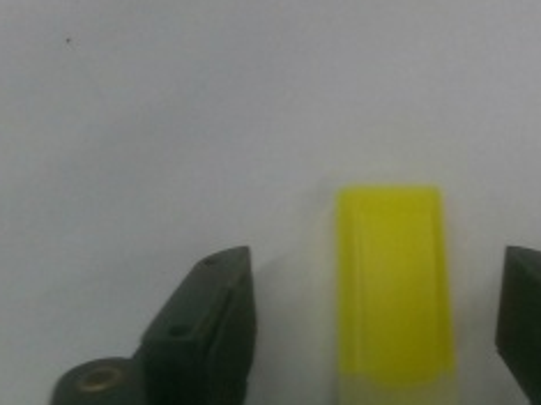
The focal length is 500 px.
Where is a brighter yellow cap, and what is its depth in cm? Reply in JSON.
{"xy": [394, 314], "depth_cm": 10.2}
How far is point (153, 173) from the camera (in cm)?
11.8
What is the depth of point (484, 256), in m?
0.119
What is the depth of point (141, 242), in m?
0.114
